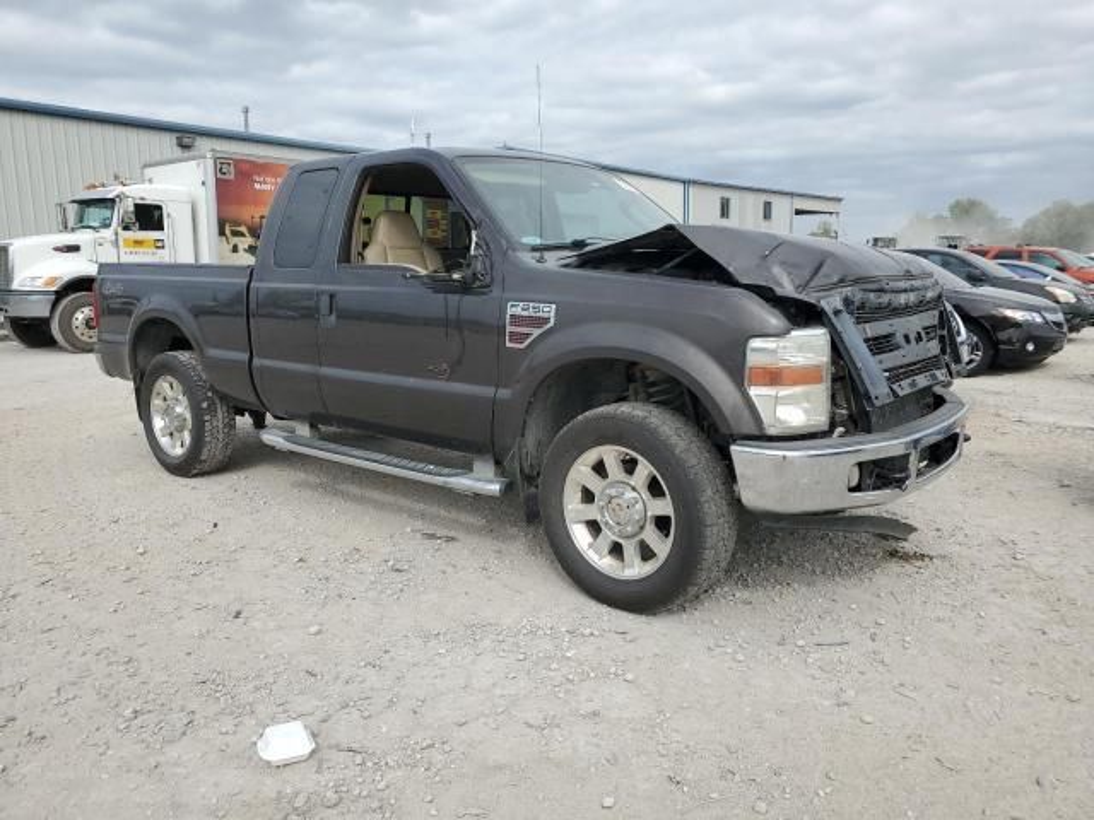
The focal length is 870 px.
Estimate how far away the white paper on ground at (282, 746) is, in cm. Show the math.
Edge pixels: (256, 743), (315, 744)
Real size ≈ 18.4 cm
Size in pixels = √((315 − 256)² + (744 − 743)²) = 59 px
Depth = focal length × real size / size in pixels = 870 × 18.4 / 59 = 271.3 cm
